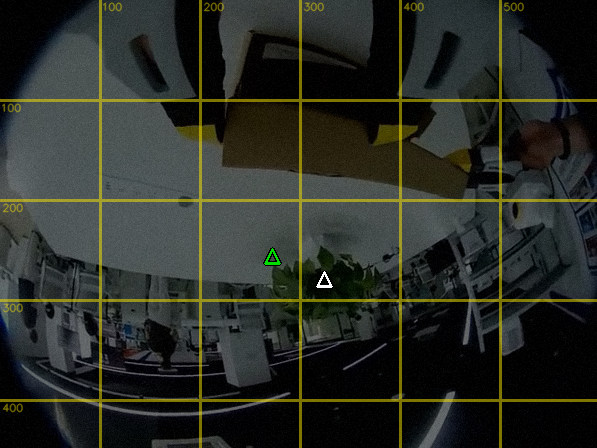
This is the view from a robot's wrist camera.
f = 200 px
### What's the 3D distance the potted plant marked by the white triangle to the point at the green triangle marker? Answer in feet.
0.9 feet

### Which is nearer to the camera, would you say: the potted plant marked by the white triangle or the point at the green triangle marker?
The potted plant marked by the white triangle

